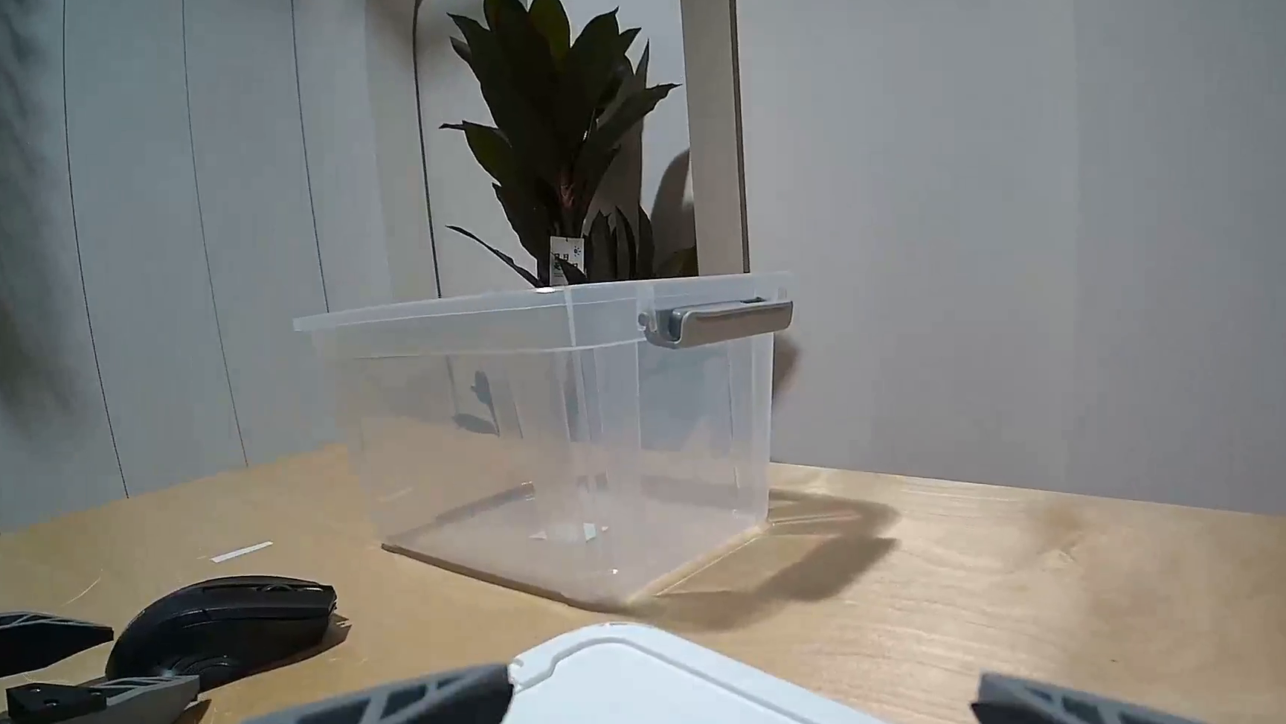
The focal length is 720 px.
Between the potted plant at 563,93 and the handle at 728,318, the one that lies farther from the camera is the potted plant.
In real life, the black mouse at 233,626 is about 11.4 centimeters long.
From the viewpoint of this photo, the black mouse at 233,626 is 32.1 centimeters away.
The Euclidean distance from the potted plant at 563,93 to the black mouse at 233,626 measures 136.3 centimeters.
